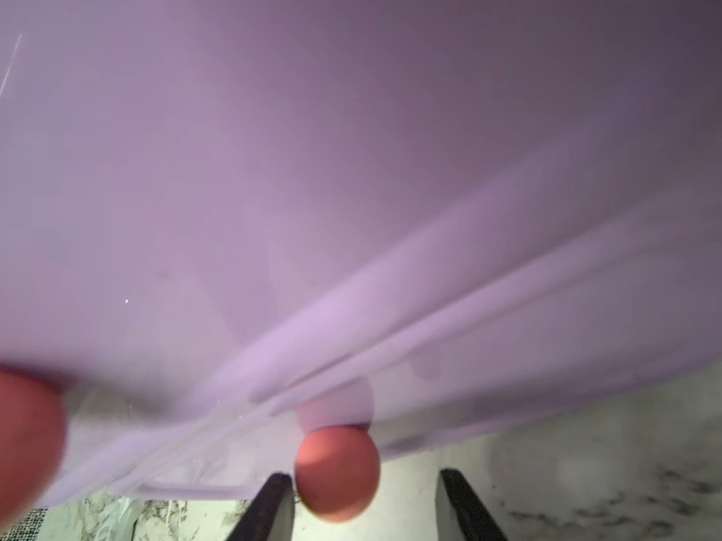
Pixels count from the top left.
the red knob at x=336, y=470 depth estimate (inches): 3.5
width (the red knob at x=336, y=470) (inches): 0.9
